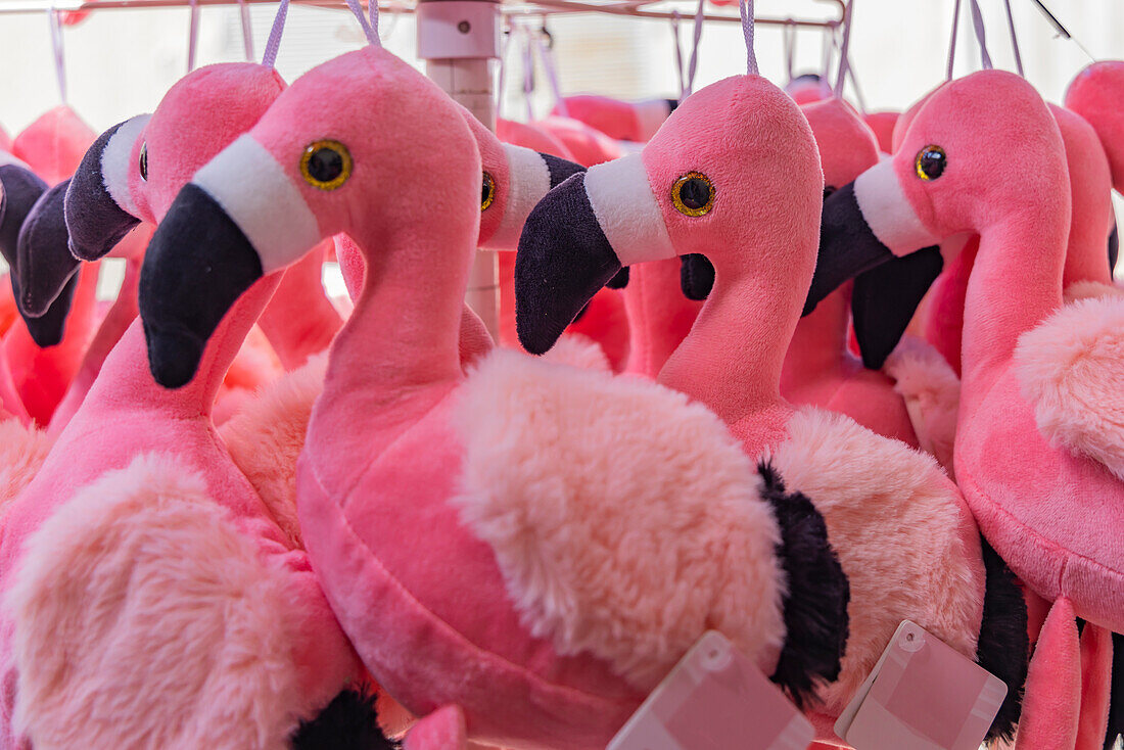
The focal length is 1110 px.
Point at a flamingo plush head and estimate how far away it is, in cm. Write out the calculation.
Pixel: (676, 204)
Edges: (517, 286), (811, 137)
Apparent size = sqrt((811 - 517)^2 + (286 - 137)^2) = 330 px
True size: about 12.7 cm
Depth = focal length * true size / apparent size = 1110 * 12.7 / 330 = 42.7 cm
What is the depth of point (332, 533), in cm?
37.1
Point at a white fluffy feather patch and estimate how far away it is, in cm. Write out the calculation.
Pixel: (616, 515)
Edges: (468, 380), (775, 660)
Apparent size = sqrt((775 - 468)^2 + (660 - 380)^2) = 416 px
True size: about 13.2 cm
Depth = focal length * true size / apparent size = 1110 * 13.2 / 416 = 35.2 cm
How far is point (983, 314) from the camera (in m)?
0.498
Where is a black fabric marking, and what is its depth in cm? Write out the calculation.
Pixel: (807, 594)
Edges: (766, 461), (813, 702)
Apparent size = sqrt((813 - 766)^2 + (702 - 461)^2) = 246 px
True size: about 8.2 cm
Depth = focal length * true size / apparent size = 1110 * 8.2 / 246 = 37.0 cm
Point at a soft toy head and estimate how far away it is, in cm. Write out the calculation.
Pixel: (312, 194)
Edges: (143, 302), (453, 107)
Apparent size = sqrt((453 - 143)^2 + (302 - 107)^2) = 366 px
True size: about 11.8 cm
Depth = focal length * true size / apparent size = 1110 * 11.8 / 366 = 35.8 cm
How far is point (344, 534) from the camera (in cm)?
36.8
